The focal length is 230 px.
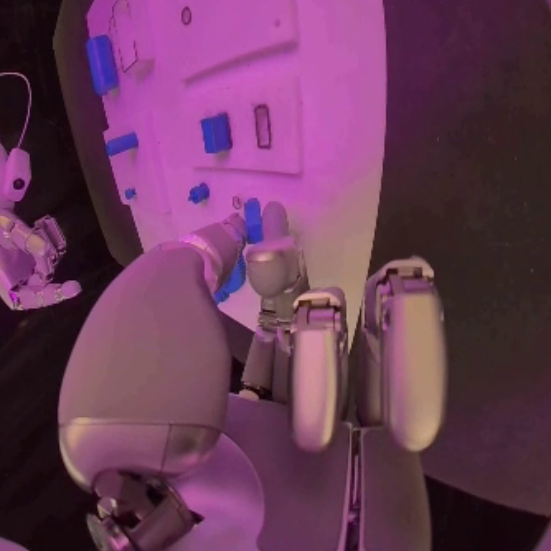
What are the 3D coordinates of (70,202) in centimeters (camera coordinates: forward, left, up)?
(68.1, 87.1, 25.6)

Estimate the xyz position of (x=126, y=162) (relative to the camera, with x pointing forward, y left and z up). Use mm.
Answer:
(267, 215, 136)

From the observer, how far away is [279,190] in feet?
0.573

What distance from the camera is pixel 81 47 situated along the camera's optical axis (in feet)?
0.746

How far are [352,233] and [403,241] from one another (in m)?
0.037

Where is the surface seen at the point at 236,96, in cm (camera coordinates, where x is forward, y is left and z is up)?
(14.4, 2.5, 10.6)

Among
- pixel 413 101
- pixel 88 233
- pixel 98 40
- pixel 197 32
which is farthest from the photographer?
pixel 88 233

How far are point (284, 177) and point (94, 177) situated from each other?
54.8 cm

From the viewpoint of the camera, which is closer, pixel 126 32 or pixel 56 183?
pixel 126 32

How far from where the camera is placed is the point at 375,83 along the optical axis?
0.106 meters

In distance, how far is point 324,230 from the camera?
0.558 feet

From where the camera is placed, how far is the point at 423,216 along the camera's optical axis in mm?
128

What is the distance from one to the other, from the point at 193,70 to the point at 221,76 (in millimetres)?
27

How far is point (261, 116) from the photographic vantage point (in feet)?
0.469

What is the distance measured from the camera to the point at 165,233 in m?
0.311

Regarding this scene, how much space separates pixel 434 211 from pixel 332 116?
8.0 cm

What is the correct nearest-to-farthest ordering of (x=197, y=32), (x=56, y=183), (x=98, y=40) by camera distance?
(x=197, y=32), (x=98, y=40), (x=56, y=183)

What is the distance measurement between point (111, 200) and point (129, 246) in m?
0.100

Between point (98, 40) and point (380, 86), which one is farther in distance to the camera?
point (98, 40)

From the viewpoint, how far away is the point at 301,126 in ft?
0.458

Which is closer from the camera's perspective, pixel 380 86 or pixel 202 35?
pixel 380 86

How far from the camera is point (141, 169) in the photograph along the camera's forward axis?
251 millimetres

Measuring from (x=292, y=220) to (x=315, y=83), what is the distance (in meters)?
0.085
